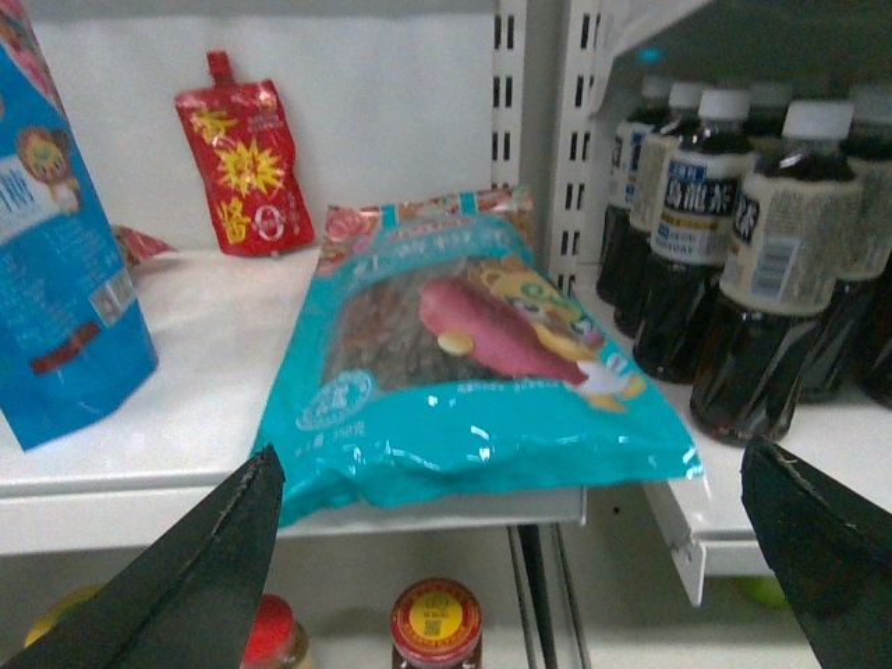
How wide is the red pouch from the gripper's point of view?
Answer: Looks like 91 mm.
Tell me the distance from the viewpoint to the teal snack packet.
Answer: Estimated at 291 mm.
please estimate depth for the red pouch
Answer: Estimated at 518 mm.
